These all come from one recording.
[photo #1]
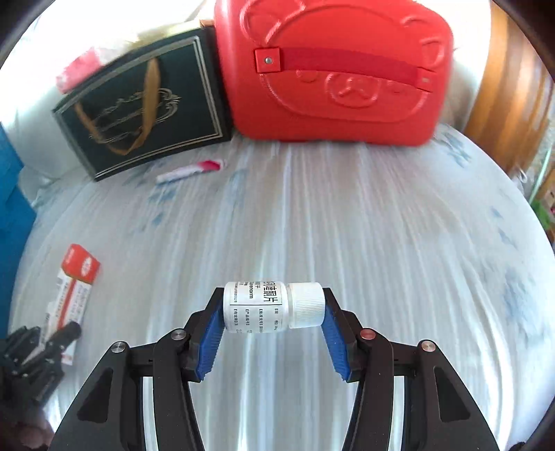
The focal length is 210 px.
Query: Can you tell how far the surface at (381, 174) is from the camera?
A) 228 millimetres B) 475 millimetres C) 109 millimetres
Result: A) 228 millimetres
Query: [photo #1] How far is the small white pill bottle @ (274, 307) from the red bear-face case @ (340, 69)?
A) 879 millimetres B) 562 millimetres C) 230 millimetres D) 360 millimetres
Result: C) 230 millimetres
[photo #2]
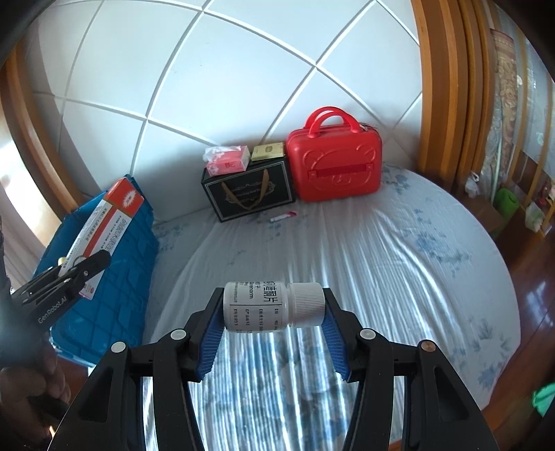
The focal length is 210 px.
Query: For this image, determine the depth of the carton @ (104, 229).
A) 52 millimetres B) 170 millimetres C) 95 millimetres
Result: B) 170 millimetres
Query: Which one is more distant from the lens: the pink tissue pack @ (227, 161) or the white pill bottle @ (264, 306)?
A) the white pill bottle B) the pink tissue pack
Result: B) the pink tissue pack
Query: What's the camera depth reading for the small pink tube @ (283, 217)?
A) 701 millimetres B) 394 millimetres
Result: A) 701 millimetres
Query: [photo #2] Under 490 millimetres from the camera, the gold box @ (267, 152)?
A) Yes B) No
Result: B) No
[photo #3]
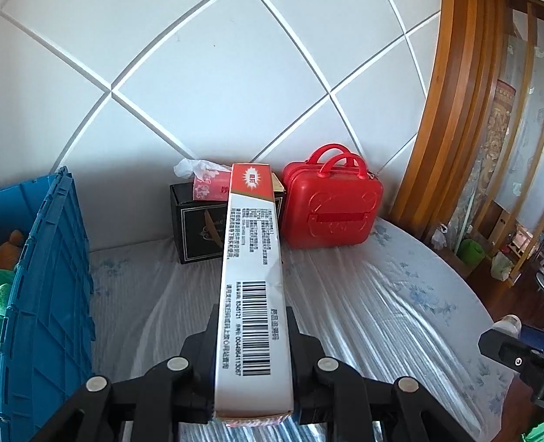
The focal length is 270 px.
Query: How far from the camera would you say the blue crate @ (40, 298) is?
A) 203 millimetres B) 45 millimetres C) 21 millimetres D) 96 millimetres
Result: A) 203 millimetres
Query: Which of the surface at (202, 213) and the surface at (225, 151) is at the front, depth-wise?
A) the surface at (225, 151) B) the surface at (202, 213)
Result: B) the surface at (202, 213)
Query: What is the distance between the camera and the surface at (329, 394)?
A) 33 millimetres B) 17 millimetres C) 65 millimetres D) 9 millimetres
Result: C) 65 millimetres
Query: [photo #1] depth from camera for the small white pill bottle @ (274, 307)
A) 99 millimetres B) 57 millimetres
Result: A) 99 millimetres
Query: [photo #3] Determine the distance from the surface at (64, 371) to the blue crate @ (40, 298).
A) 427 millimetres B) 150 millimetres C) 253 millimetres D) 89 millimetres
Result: D) 89 millimetres
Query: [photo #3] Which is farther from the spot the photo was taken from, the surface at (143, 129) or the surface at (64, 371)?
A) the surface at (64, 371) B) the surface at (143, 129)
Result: B) the surface at (143, 129)
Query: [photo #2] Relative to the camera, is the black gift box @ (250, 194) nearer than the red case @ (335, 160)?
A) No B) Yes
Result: A) No
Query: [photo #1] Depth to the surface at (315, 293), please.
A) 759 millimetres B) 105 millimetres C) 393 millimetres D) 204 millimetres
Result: B) 105 millimetres
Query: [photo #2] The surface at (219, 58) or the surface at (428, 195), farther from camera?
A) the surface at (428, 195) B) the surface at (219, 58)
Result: A) the surface at (428, 195)
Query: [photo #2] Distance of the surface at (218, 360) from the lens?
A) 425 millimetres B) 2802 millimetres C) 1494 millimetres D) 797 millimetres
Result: A) 425 millimetres
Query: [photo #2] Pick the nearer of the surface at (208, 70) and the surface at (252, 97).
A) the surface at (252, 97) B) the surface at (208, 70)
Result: B) the surface at (208, 70)
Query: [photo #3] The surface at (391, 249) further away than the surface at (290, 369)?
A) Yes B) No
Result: A) Yes
